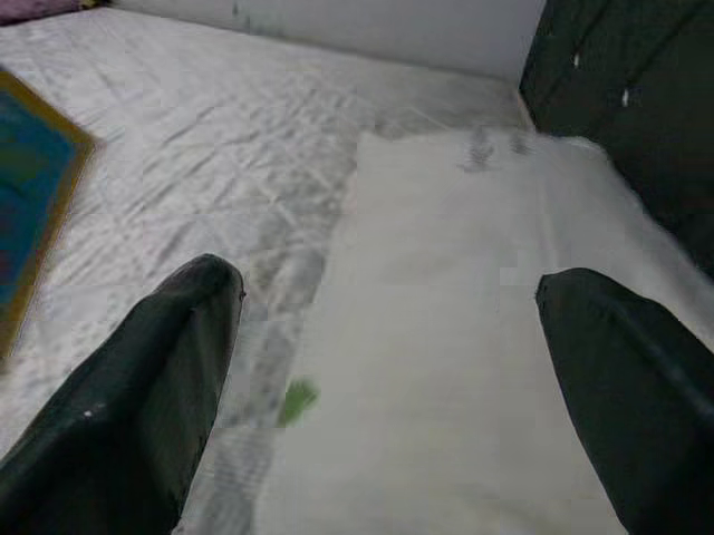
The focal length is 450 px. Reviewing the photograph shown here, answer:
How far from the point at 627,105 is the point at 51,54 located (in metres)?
1.12

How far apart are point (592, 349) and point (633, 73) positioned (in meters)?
0.67

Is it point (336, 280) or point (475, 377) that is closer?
point (475, 377)

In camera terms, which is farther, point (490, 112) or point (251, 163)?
point (490, 112)

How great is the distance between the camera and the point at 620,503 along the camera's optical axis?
0.244ft

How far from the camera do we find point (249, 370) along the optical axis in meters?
0.41

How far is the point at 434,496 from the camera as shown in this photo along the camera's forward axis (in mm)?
211

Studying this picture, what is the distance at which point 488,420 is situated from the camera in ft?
0.74

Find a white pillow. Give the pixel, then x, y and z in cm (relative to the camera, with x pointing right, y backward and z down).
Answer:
[469,336], at (6.6, -26.5, 4.3)

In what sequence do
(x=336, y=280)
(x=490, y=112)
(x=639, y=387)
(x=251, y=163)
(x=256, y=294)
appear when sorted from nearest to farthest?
(x=639, y=387)
(x=336, y=280)
(x=256, y=294)
(x=251, y=163)
(x=490, y=112)

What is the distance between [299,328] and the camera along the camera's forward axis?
46.2 cm

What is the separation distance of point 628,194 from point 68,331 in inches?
21.67

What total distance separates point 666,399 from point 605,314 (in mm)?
17

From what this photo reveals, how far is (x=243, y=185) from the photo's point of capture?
66.0 cm

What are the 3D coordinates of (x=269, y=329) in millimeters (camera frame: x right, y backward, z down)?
(-86, -453, 66)

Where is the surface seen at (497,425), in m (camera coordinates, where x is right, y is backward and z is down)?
(0.070, -0.225, 0.080)

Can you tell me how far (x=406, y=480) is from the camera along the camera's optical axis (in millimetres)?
219

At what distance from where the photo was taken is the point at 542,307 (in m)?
0.10
